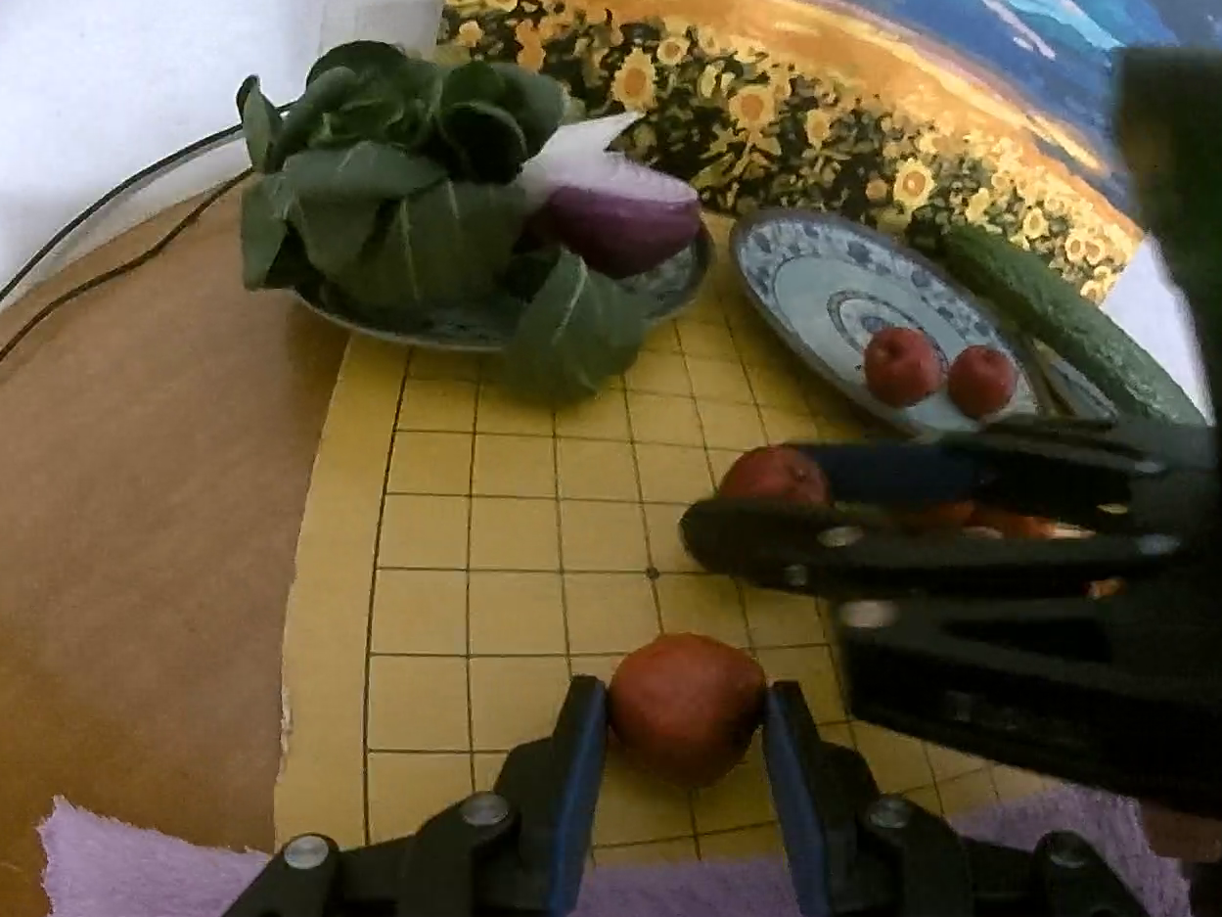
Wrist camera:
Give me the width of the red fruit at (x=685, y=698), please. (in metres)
0.030 m
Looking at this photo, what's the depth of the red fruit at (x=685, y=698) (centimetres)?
11.2 cm
